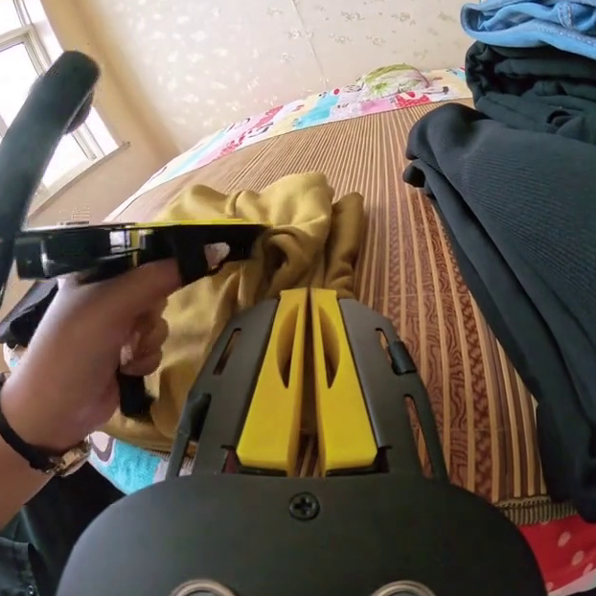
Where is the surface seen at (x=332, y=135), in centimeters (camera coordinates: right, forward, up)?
(8.1, 56.1, 38.4)

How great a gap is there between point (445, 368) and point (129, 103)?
2.376 meters

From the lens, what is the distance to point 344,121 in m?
0.638

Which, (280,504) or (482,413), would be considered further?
(482,413)

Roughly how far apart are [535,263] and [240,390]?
0.138m

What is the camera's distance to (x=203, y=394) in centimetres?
7.3

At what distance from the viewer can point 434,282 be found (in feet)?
0.606

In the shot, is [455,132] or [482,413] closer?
[482,413]

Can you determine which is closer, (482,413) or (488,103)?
(482,413)

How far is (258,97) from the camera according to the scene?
132.0cm

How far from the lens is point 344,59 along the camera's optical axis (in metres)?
1.042

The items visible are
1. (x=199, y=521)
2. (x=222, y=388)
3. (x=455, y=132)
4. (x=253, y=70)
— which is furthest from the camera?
(x=253, y=70)

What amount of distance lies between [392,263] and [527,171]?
129 millimetres

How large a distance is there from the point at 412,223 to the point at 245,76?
5.338 ft

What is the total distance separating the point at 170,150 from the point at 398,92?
1.684 metres

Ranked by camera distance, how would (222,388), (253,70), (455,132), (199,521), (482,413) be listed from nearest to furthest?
(199,521), (222,388), (482,413), (455,132), (253,70)

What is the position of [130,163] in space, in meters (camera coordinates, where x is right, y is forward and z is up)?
(-1.166, 1.509, 0.933)

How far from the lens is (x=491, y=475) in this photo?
3.55 inches

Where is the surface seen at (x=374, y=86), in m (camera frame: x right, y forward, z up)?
(0.306, 0.861, 0.860)

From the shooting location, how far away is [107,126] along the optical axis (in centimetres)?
132.9

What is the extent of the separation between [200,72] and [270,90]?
0.488 m

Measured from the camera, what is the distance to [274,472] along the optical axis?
0.058 m

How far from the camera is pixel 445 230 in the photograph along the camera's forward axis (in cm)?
21.7
